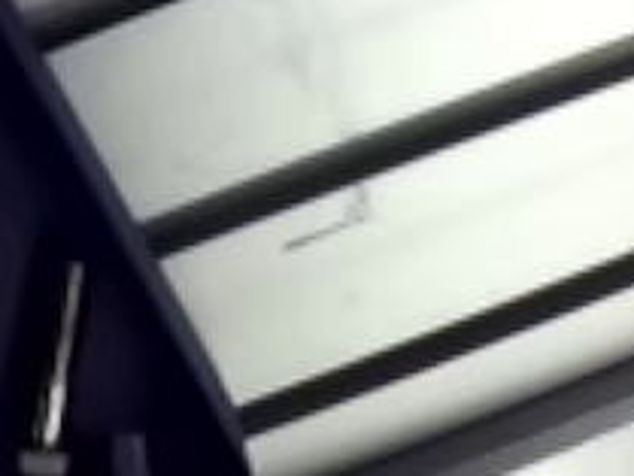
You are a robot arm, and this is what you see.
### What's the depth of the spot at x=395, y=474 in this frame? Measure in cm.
About 27.5 centimeters from the camera.

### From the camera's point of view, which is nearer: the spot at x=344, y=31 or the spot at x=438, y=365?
The spot at x=344, y=31, by the look of it.

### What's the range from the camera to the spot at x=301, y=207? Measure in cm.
Close to 24.6 centimeters.

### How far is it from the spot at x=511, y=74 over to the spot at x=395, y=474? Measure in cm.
Roughly 9.8 centimeters in a straight line.

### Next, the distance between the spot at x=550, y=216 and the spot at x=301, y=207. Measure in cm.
Just about 5.8 centimeters.

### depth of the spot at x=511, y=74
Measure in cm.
The camera is 24.3 centimeters from the spot at x=511, y=74.

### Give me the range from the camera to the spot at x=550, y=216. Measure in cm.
25.9 centimeters from the camera.

